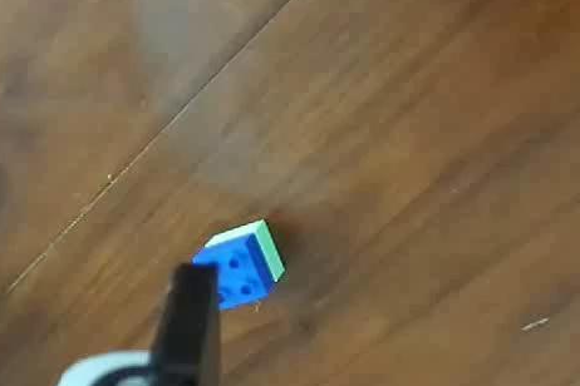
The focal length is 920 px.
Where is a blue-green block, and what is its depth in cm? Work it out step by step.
Location: (239, 265)
Edges: (226, 232), (253, 303)
Apparent size = sqrt((253 - 226)**2 + (303 - 232)**2) = 76 px
Real size ~ 4.1 cm
Depth = focal length * real size / apparent size = 920 * 4.1 / 76 = 49.6 cm
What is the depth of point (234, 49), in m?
0.50
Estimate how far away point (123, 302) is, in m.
0.56
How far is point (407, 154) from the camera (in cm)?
49.3
